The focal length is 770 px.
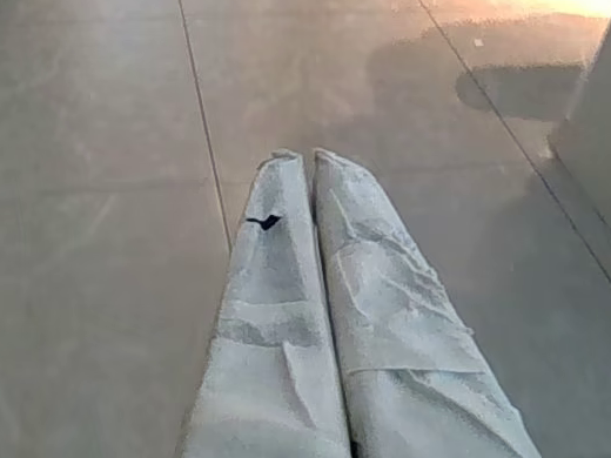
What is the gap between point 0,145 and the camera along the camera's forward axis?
4.456ft

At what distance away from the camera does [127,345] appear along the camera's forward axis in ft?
3.508

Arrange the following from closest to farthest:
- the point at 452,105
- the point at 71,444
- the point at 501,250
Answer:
1. the point at 71,444
2. the point at 501,250
3. the point at 452,105

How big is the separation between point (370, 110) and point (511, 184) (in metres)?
0.319

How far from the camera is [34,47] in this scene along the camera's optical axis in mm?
1610

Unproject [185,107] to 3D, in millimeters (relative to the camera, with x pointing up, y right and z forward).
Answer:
(243, -244, 1504)

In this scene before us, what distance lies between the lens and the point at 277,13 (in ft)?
5.991

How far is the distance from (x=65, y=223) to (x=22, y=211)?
8.0 centimetres

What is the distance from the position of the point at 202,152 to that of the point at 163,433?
0.598 metres

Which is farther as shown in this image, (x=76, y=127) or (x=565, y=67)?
(x=565, y=67)

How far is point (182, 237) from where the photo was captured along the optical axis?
1238 millimetres

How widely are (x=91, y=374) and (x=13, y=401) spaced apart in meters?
0.107

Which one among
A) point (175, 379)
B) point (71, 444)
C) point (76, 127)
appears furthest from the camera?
point (76, 127)

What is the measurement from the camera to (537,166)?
1487 millimetres

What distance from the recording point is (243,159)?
1394 mm

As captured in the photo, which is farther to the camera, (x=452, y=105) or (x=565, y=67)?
(x=565, y=67)

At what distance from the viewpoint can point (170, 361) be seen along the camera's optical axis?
106.2 cm

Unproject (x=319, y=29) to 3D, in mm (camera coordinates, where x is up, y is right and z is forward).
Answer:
(467, 26, 1787)

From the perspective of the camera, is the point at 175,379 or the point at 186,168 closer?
the point at 175,379

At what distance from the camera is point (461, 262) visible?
50.03 inches

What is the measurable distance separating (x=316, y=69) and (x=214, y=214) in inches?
20.39

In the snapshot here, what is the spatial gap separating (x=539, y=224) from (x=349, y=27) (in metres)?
0.717

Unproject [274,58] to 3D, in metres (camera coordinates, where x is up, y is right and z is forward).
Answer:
(0.377, -0.074, 1.671)
